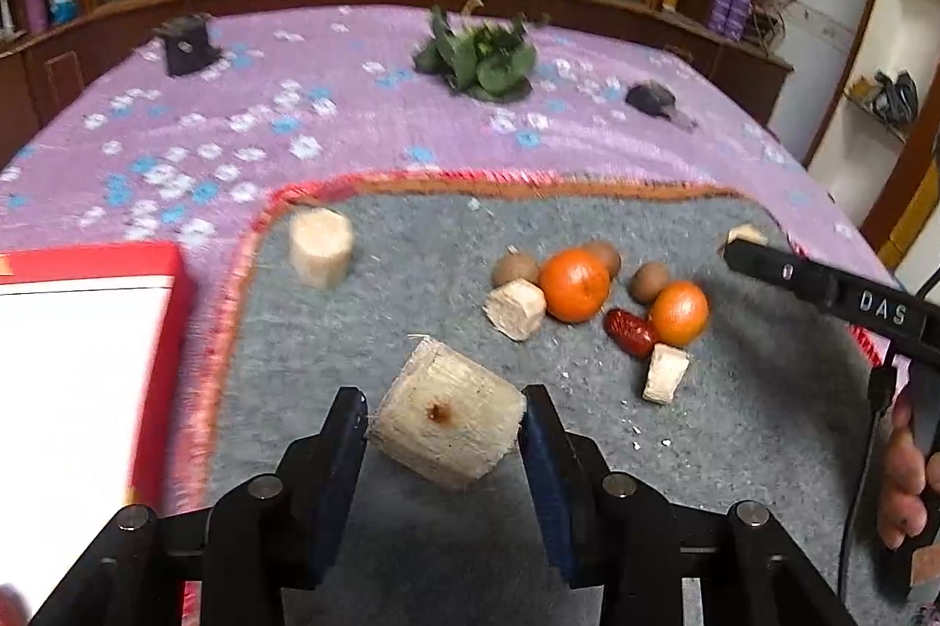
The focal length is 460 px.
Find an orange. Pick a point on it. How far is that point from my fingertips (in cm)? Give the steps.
Where the fingertips would meet: at (440, 400), depth ≈ 13.1 cm
Orange: at (573, 280), depth ≈ 20.4 cm
Forward = object depth − fingertip depth = 20.4 − 13.1 = 7.3 cm
Right of the fingertips ≈ 6.0 cm
Down from the fingertips ≈ -3.5 cm
Total distance = √(forward² + right² + down²) = √(7.3² + 6.0² + (-3.5)²) = 10.1 cm
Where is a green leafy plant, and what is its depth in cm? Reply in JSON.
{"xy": [486, 60], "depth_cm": 41.2}
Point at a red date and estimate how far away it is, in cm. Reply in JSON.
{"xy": [627, 330], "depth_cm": 20.6}
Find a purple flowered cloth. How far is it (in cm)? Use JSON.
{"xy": [311, 94], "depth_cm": 39.3}
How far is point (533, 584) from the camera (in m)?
0.133
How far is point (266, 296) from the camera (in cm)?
21.1
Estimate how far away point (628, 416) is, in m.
0.185
